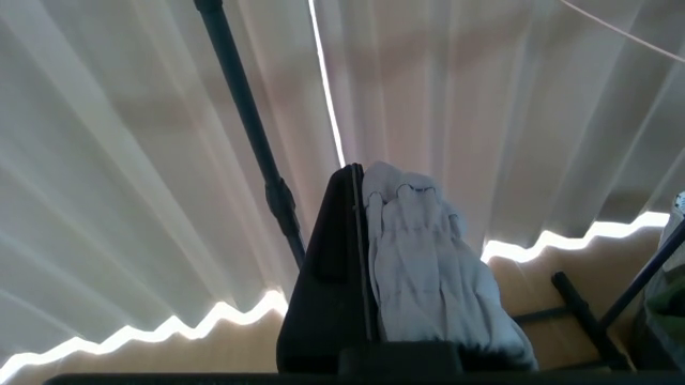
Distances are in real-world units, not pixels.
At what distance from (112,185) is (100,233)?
5.89 inches

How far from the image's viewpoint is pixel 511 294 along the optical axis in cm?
109.5

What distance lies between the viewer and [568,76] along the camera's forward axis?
726mm

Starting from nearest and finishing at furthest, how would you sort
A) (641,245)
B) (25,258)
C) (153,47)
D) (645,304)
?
1. (153,47)
2. (645,304)
3. (25,258)
4. (641,245)

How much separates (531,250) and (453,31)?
0.83 m

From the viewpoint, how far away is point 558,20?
2.103 ft

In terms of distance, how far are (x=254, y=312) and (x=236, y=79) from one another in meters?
1.03

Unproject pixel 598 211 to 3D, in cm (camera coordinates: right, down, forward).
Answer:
(80.3, 6.6, 105.7)

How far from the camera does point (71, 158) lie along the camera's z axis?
0.69 meters

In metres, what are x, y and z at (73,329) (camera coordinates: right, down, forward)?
(-0.838, 0.450, 1.114)

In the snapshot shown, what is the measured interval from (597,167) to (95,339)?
162.9 centimetres

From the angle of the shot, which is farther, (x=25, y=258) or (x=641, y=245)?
(x=641, y=245)

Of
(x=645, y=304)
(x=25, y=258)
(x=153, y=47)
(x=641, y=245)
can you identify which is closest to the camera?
(x=153, y=47)

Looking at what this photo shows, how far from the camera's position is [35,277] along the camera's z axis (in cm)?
90.9

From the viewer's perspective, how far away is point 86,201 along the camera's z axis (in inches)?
29.99

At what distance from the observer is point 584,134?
0.83 meters

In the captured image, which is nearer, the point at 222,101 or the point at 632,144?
the point at 222,101

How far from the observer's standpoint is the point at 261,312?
1185 mm

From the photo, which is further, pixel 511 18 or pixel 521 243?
pixel 521 243

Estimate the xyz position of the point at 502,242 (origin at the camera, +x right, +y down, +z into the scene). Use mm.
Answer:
(538, 170, 1127)

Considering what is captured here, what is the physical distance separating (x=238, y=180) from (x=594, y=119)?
83.4 centimetres

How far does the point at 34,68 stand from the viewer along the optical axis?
579mm

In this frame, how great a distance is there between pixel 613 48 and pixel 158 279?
121.9 centimetres
